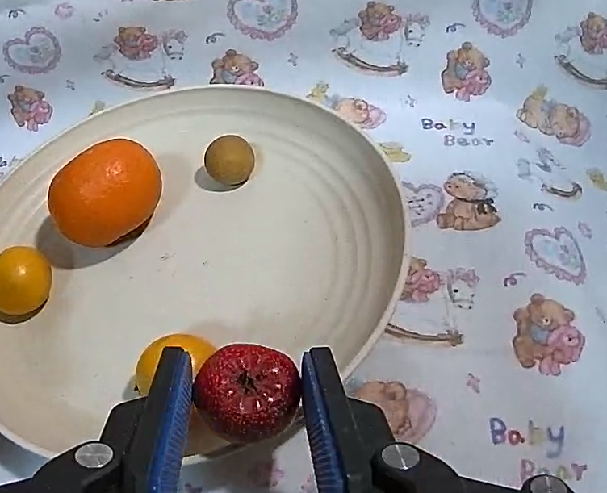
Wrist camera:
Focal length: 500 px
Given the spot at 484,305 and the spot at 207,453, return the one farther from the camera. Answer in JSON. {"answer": "spot at 484,305"}
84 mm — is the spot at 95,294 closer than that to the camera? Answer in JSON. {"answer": false}
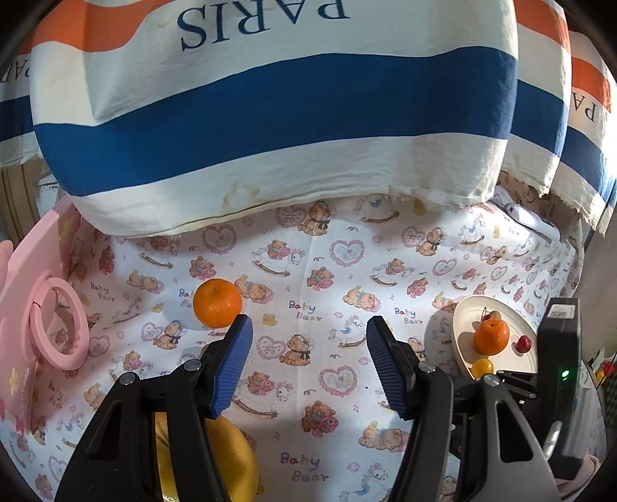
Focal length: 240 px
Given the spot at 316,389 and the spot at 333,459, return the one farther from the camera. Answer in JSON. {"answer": "spot at 316,389"}
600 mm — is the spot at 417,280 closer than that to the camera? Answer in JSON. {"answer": true}
